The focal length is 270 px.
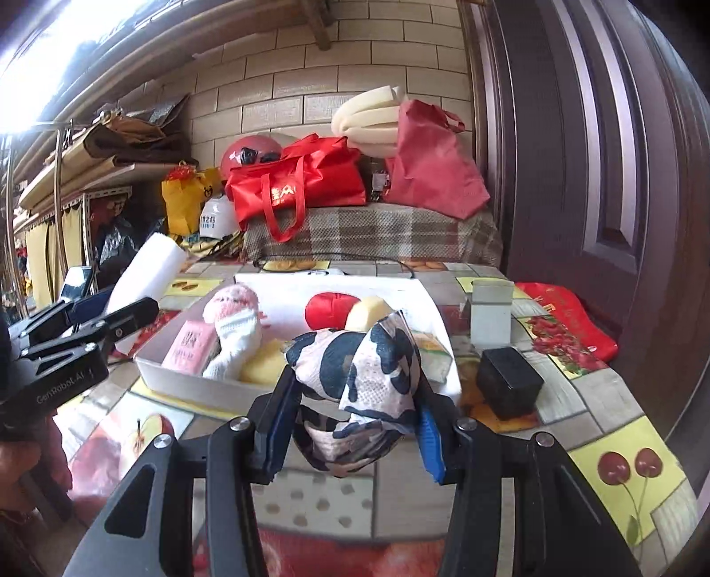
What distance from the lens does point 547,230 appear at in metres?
0.602

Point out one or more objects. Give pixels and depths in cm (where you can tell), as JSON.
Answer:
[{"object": "pink pack", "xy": [191, 344], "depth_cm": 22.6}, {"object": "grey box", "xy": [490, 313], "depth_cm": 30.2}, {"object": "pink-and-white sock toy", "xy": [232, 328], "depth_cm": 23.6}, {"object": "fruit-print tablecloth", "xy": [621, 465]}, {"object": "crumpled black-and-white patterned cloth", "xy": [369, 369], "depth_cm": 8.8}, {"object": "pale yellow sponge", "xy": [371, 313]}]

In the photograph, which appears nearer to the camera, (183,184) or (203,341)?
(203,341)

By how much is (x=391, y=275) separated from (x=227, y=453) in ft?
1.644

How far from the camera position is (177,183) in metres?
0.740

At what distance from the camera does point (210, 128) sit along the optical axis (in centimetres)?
90.3

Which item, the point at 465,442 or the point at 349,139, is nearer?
the point at 465,442

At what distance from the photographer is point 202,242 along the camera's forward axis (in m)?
0.832

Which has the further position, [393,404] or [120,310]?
[120,310]

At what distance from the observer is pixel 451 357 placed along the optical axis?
0.708 feet

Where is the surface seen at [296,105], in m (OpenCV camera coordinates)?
(-0.217, -0.769, 0.861)

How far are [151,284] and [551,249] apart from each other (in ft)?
2.810

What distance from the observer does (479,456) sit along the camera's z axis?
6.0 centimetres

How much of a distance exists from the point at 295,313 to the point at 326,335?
10.86 inches

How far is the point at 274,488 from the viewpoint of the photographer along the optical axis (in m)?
0.148

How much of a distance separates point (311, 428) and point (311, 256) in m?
0.683

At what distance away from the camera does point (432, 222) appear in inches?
25.41

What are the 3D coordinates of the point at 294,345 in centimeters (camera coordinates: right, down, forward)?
(-2.4, 1.8, 11.1)
